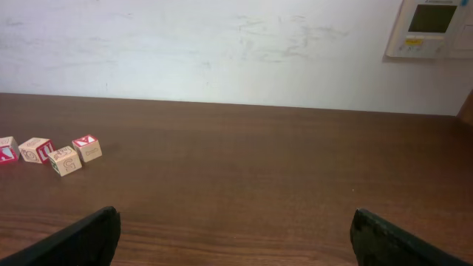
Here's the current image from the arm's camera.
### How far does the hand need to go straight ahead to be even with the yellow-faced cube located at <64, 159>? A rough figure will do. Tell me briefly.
Still 233 mm.

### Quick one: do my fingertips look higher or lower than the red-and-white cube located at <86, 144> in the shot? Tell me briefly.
In the shot, the fingertips appear lower than the red-and-white cube located at <86, 144>.

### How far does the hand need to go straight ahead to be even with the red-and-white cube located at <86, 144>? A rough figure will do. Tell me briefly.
Still 269 mm.

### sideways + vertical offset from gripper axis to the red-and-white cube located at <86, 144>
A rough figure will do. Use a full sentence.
It's 242 mm left and 107 mm down in the gripper's frame.

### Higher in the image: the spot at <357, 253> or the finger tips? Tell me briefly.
The finger tips are higher in the image.

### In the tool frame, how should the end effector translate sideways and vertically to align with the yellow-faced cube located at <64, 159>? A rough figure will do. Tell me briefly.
Move the gripper 256 mm left and 114 mm down.

